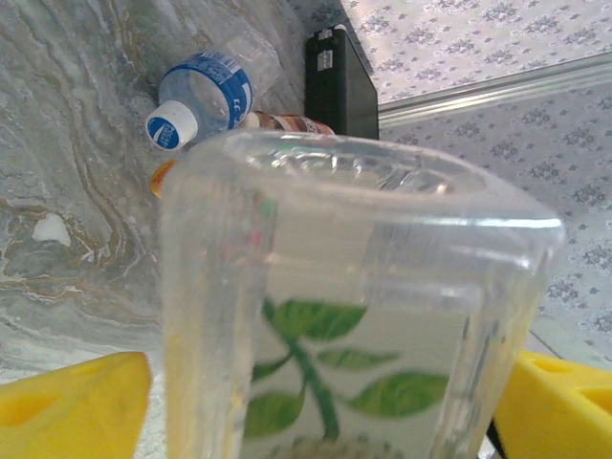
I'm curious how wide the blue-labelled bottle at column 208, row 91 is. About 60mm
What distance separates the barcode at column 230, row 64 from the camera? About 299mm
How far is the blue-labelled bottle at column 208, row 91 from where the picture was taken? About 277mm
